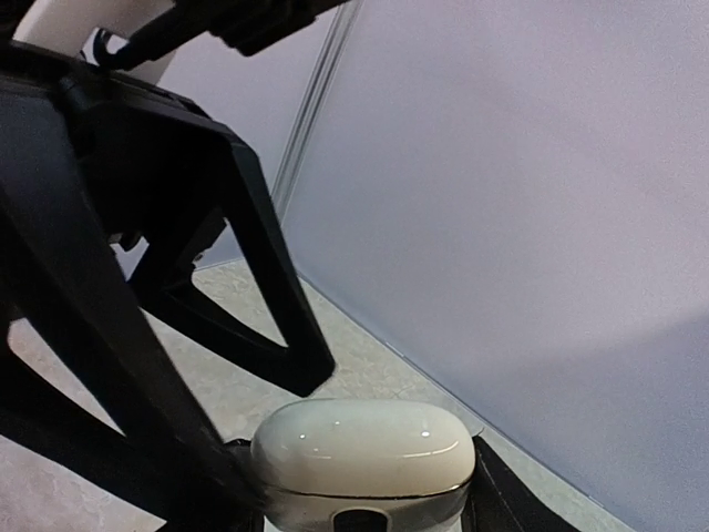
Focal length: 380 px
is point [213, 16] nearer to camera compared to point [556, 308]
(Y/N)
Answer: Y
Which is farther away in this picture, point [617, 300] or point [415, 39]?
Answer: Point [415, 39] lies farther out.
Quick sanity check: point [249, 96] more than 0.81 m out from the camera? (Y/N)
Answer: N
